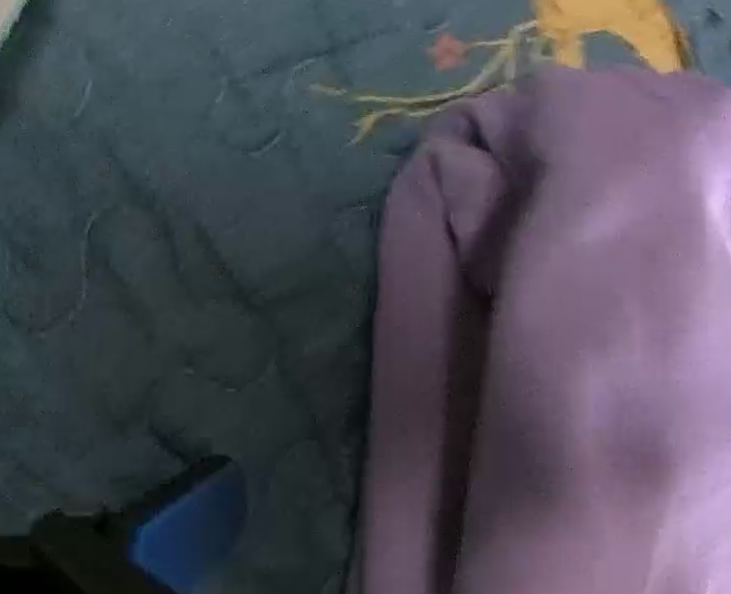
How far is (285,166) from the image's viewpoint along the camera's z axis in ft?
0.49

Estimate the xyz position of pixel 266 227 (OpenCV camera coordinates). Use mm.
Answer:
(-19, -13, 148)

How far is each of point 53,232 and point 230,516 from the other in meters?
0.06

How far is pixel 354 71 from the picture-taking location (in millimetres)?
160

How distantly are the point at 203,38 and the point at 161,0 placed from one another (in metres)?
0.01

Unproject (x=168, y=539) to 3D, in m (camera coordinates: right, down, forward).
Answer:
(-0.029, 0.034, 0.104)

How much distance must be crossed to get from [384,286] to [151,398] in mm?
54

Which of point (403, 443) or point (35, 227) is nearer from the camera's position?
point (35, 227)

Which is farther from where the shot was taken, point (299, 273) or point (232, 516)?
point (299, 273)

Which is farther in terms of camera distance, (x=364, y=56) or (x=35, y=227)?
(x=364, y=56)

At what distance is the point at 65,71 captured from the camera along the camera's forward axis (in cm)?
12.3

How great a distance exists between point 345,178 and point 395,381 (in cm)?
4.3

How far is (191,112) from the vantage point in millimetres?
139

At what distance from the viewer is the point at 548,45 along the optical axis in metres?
0.19

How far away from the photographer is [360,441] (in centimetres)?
16.1

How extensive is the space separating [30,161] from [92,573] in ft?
0.23

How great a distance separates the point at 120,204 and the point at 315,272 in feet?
0.14

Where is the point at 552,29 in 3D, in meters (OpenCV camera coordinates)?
(0.049, -0.073, 0.195)

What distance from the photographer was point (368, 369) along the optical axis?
0.16m

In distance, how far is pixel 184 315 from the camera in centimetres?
13.8

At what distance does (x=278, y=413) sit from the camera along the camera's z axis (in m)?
0.15
